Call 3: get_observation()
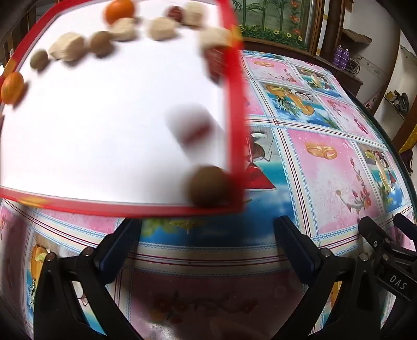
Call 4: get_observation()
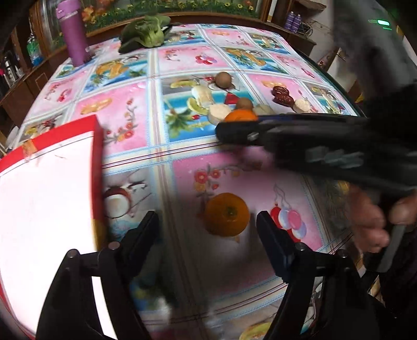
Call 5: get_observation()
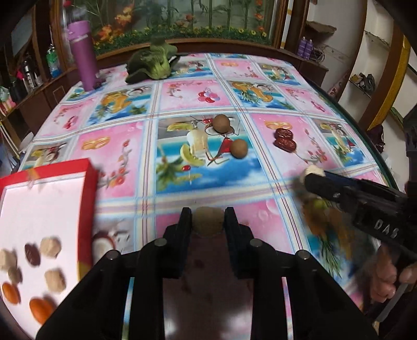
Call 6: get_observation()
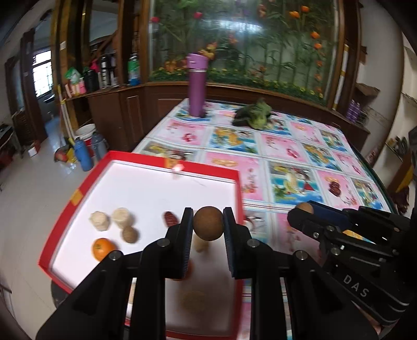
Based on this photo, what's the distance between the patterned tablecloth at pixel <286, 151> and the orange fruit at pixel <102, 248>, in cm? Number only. 43.9
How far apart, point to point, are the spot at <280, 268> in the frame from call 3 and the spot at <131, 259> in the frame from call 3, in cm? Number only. 10.4
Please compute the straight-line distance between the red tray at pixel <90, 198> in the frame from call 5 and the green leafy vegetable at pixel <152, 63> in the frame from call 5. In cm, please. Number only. 29.2
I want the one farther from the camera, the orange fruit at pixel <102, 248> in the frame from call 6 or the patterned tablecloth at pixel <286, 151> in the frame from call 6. patterned tablecloth
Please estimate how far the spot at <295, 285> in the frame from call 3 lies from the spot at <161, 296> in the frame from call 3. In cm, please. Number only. 9.1
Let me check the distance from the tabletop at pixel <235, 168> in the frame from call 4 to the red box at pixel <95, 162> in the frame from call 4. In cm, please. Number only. 12.5
